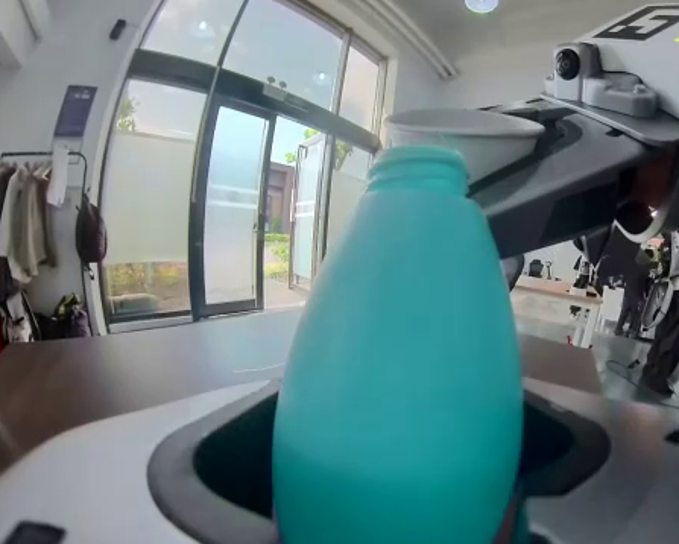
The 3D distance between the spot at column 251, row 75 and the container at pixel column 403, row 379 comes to 3.23 m.
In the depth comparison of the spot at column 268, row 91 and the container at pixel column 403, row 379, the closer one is the container at pixel column 403, row 379.
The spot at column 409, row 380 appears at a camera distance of 0.06 m.
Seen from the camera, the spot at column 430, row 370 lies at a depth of 0.06 m.
